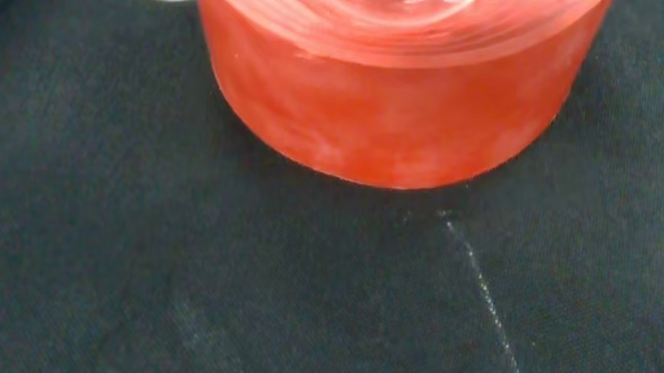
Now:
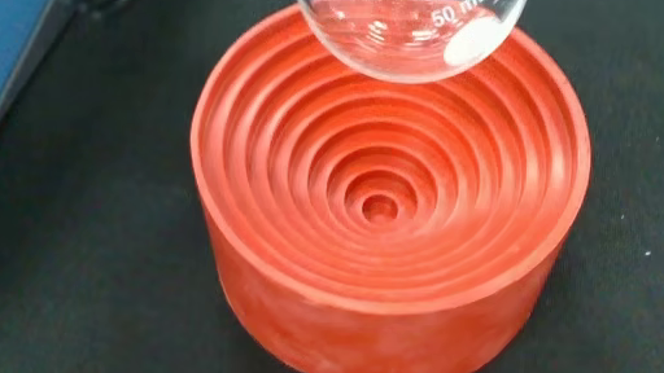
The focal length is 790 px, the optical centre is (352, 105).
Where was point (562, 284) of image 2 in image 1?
[596, 84]
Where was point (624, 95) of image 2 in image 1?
out of view
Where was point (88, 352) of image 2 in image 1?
[71, 135]
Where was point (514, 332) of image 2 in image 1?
[538, 126]
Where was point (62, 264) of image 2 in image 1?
[45, 47]
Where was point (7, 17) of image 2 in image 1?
out of view
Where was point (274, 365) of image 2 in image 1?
[272, 155]
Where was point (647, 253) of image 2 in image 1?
out of view
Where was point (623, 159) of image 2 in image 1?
out of view
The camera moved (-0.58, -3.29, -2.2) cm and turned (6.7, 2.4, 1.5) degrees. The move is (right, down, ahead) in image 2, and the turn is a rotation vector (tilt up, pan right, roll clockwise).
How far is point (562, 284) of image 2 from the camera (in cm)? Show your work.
Same point in image 1: (596, 84)
Lens distortion: small
Corrected for the turn = (596, 84) rotated by (-6.7, -2.4, -1.5) degrees = (561, 170)
Disparity in y = 170 - 284 = -114 px
Pixels from centre = 170 - 105 = 65 px
Depth = (focal length * move down - pixels from centre * move ahead) / disparity = (790 * (-3.29) - 65 * (-2.2)) / (-114) = (-2599.1 - (-143)) / (-114) = -2456.1 / (-114) = 21.5 cm
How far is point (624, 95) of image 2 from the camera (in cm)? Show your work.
Same point in image 1: out of view, so can't triangulate
Estimated depth ~ 25.9 cm
